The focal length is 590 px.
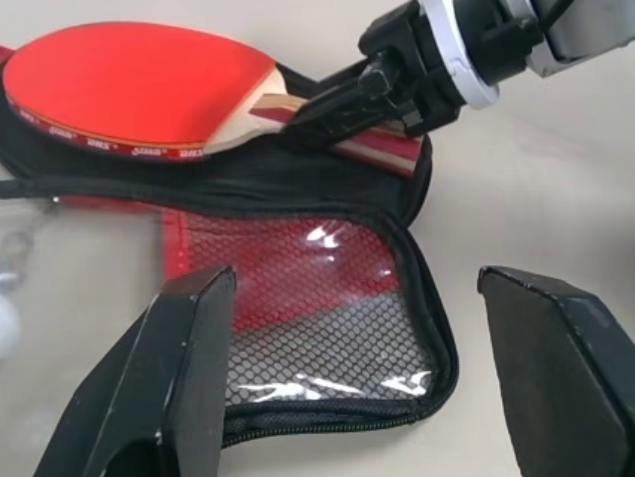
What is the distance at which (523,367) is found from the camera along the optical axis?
87 mm

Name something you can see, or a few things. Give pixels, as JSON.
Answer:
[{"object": "table tennis paddle", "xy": [157, 85]}]

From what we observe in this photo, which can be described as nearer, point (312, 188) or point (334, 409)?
point (334, 409)

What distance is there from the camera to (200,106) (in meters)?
0.328

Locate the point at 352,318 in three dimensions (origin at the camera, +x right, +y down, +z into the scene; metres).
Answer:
(0.015, 0.035, 0.260)

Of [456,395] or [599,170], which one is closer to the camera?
[456,395]

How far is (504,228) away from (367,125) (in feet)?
0.307

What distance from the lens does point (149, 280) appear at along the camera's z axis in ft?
0.902

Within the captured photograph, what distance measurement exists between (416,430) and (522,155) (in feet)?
0.659

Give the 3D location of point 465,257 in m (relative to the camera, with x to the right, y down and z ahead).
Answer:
(0.075, 0.010, 0.301)

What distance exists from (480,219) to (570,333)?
0.255m

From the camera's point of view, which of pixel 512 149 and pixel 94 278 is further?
pixel 512 149

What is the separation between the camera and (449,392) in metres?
0.230

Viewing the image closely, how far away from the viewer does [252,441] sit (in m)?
0.225

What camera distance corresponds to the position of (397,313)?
0.866 feet

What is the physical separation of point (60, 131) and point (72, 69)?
0.062m

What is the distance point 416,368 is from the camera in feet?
0.802

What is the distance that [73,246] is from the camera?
28.5 centimetres
